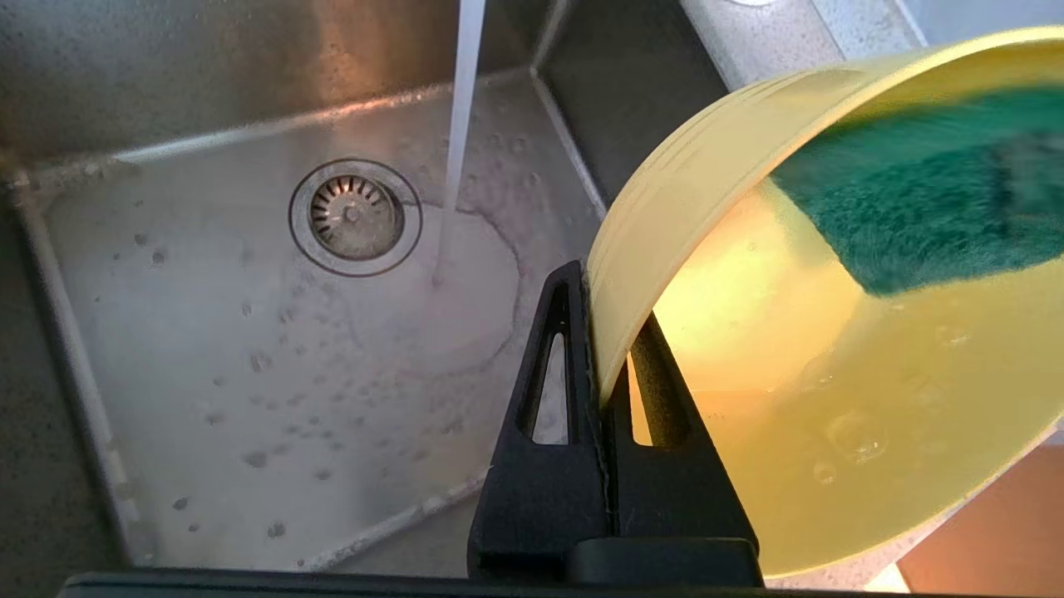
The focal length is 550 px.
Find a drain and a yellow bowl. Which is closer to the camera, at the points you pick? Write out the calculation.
Drain: at (356, 206), depth: about 52.1 cm
Yellow bowl: at (874, 399), depth: about 15.4 cm
Compare the depths: 15.4 < 52.1
Closer: yellow bowl
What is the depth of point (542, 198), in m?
0.574
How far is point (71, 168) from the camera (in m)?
0.460
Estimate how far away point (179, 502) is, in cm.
41.4
